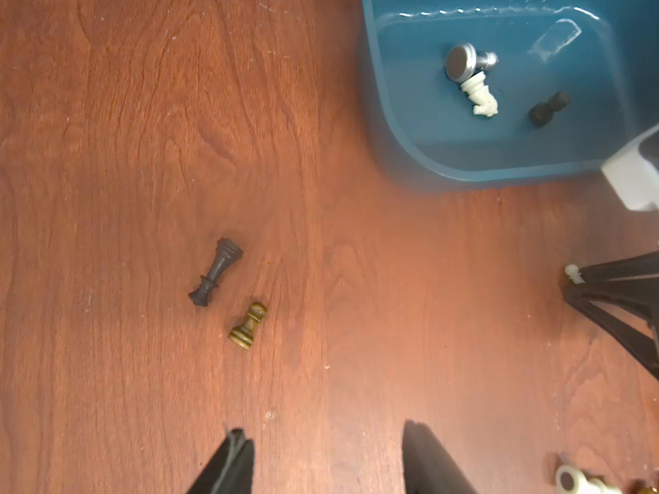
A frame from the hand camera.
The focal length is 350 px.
The lateral correction needed for the gold pawn seen at (243, 331) is to the left.
To be level with the gold pawn seen at (243, 331), the gripper must still advance 105 mm.
